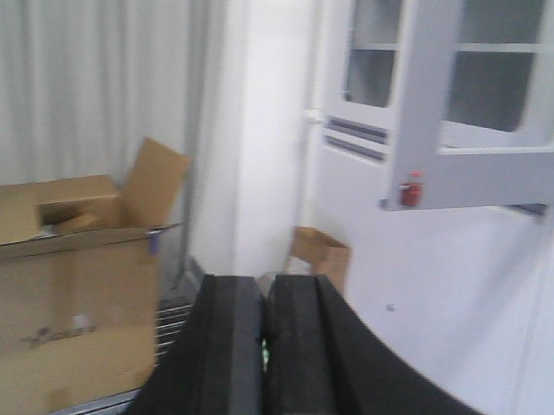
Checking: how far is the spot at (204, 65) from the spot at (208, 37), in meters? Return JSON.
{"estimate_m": 0.100}

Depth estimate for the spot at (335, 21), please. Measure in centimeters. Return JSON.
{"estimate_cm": 158.5}

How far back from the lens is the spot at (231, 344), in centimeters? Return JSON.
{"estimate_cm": 9.0}

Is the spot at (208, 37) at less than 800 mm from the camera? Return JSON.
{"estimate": false}

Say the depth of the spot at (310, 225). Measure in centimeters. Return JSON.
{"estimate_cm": 188.1}

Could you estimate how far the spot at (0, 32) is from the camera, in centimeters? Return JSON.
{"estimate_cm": 148.4}

